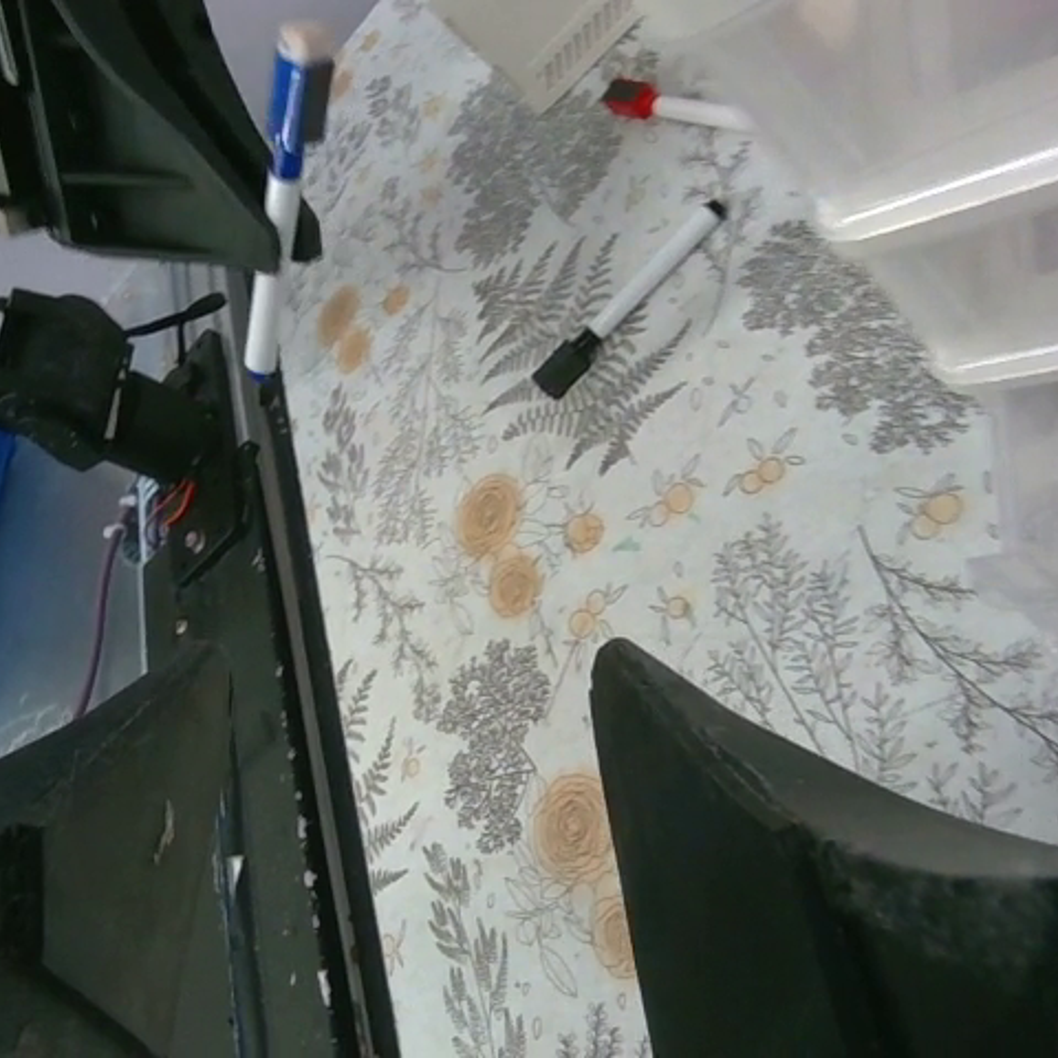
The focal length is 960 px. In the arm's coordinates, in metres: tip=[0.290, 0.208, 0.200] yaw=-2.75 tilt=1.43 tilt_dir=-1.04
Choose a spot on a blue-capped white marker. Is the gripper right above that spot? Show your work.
Blue-capped white marker: at (305, 42)
Going straight down, the gripper lands at: (896, 836)
Offset right in the picture ≈ -0.026 m
Offset up in the picture ≈ 0.171 m
Picture right, in the arm's axes = (cos(yaw), sin(yaw)) = (cos(-2.75), sin(-2.75)) = (-0.924, -0.382)
Picture up, in the arm's axes = (-sin(yaw), cos(yaw)) = (0.382, -0.924)
Move = offset right × picture right + offset up × picture up = -0.026 × (-0.924, -0.382) + 0.171 × (0.382, -0.924) = (0.089, -0.148) m
Target = tip + move = (0.290, 0.208) + (0.089, -0.148) = (0.379, 0.060) m
Length of the move = √(0.089² + (-0.148)²) = 0.173 m
Lined up (within 0.02 m)? 0.173 ≥ 0.02, so no
